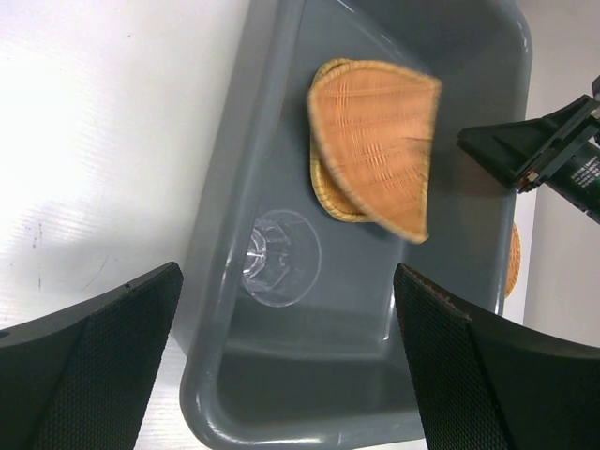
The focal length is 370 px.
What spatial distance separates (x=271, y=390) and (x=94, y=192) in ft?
0.739

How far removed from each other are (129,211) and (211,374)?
178mm

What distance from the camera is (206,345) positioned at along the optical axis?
0.722 ft

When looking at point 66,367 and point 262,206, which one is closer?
point 66,367

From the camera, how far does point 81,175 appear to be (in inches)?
12.01

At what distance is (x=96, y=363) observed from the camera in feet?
0.289

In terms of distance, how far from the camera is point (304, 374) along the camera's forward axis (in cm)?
38.0

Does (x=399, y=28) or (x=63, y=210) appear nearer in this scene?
(x=63, y=210)

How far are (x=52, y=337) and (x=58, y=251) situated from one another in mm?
265

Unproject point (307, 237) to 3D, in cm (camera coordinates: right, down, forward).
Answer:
(0.8, 1.1, 44.2)

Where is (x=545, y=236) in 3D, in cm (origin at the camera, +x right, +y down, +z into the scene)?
(55.0, 1.9, 81.9)

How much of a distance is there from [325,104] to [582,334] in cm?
71.4

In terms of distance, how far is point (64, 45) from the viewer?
11.72 inches

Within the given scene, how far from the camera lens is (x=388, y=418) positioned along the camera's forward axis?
0.320 meters

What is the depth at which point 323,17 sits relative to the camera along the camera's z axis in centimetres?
45.3

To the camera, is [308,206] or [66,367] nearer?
[66,367]

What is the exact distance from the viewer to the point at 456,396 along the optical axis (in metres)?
0.087

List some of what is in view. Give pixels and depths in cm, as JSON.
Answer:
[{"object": "stacked plates", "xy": [380, 141], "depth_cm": 48.0}, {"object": "cup", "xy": [279, 258], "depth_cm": 41.8}]
